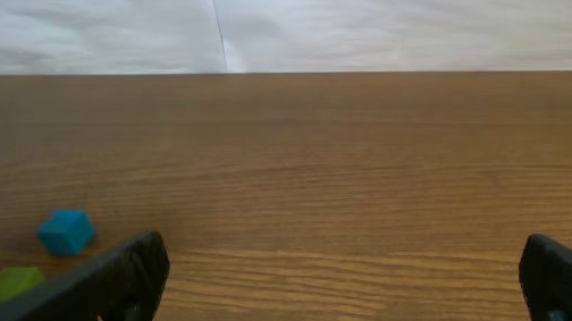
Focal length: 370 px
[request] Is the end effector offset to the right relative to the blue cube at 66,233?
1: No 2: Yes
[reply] 2
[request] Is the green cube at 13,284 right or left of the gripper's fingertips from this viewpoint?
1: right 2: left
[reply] 2
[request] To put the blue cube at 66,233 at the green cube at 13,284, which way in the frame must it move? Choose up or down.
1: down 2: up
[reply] 1
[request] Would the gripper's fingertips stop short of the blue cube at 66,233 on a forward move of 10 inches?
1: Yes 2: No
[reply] 2
